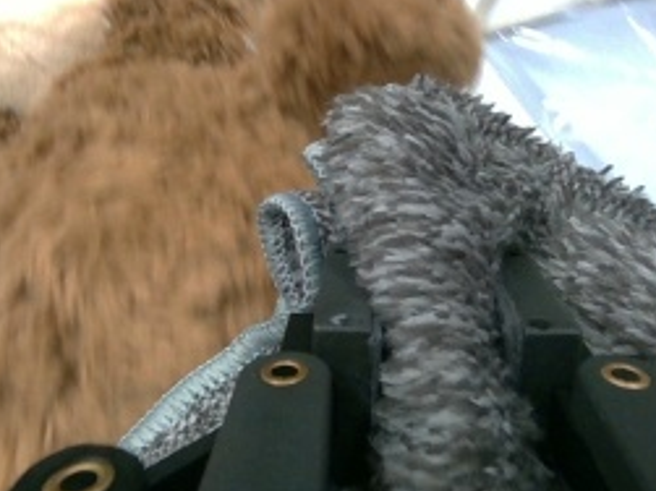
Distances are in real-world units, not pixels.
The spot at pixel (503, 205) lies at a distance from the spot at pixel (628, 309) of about 27mm.
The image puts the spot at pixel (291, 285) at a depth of 103mm.
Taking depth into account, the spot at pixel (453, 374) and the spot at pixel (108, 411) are 78mm apart.
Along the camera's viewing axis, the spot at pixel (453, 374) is 74mm out.
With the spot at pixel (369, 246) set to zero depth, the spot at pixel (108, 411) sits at 31mm.
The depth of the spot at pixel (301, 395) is 65mm.
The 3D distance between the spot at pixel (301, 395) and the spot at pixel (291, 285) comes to 39mm.
